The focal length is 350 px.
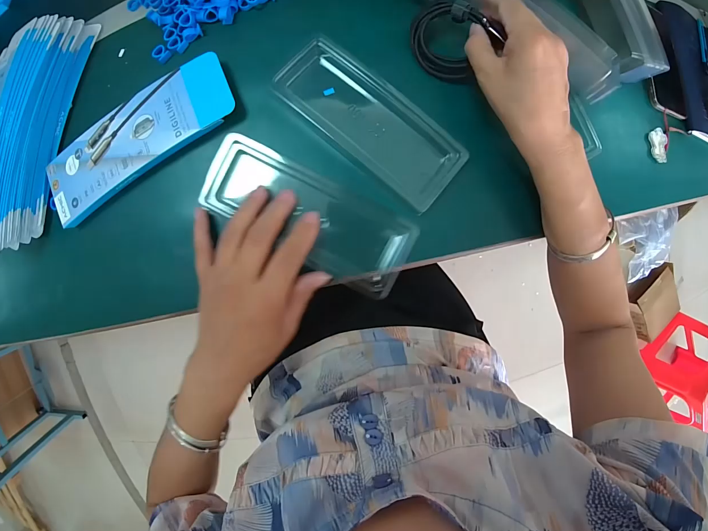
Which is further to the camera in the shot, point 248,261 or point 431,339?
point 431,339

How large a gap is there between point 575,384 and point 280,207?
30.3 cm

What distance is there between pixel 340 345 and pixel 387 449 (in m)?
0.17

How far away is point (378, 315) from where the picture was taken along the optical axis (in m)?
0.41

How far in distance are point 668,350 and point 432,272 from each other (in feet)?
5.07

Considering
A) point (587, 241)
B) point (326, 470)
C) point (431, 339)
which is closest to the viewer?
point (326, 470)

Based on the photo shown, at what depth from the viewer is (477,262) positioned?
1051mm

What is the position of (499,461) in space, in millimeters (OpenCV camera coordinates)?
(87, 121, 177)

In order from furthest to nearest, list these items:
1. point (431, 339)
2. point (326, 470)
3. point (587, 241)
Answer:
point (431, 339) > point (587, 241) > point (326, 470)

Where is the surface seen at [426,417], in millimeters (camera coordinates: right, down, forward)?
(48, 103, 218)

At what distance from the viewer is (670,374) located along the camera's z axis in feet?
3.17

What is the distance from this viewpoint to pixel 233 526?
0.17 meters

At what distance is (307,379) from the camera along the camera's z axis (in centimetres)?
38.0

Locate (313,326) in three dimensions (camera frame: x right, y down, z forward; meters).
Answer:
(-0.049, 0.073, 0.413)

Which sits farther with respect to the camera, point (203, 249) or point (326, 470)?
point (203, 249)

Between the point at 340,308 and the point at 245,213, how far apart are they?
0.693 feet

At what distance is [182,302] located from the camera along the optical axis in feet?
0.90

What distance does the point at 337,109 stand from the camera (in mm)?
255

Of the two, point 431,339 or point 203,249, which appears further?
point 431,339

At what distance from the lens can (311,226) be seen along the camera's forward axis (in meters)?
0.25

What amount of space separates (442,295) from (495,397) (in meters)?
0.25

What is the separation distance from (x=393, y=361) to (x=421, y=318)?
6.7 cm

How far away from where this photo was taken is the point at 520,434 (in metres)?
0.19
